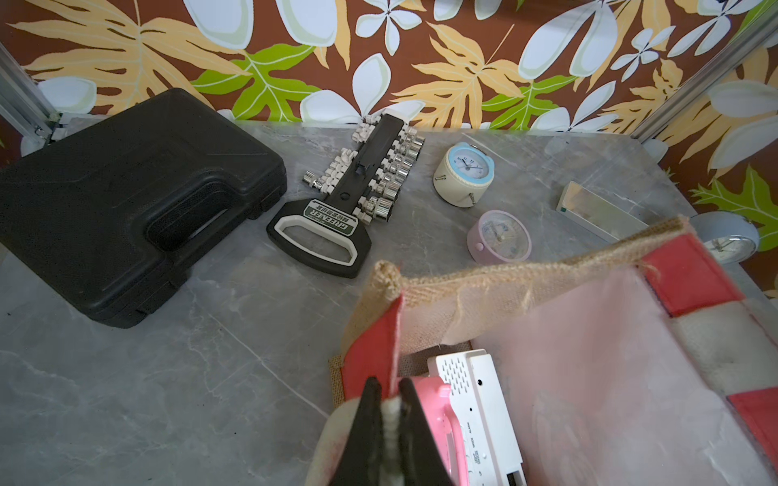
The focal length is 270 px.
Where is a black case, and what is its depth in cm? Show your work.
Location: (120, 203)
Edge pixels: (79, 131), (195, 261)
Apparent size = √((195 - 79)² + (261 - 131)²) = 174 px
Actual size ≈ 18.5 cm
Depth = focal length × actual size / apparent size = 270 × 18.5 / 174 = 28.7 cm
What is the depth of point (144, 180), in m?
0.28
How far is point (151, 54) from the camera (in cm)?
36.7
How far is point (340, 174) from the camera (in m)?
0.41
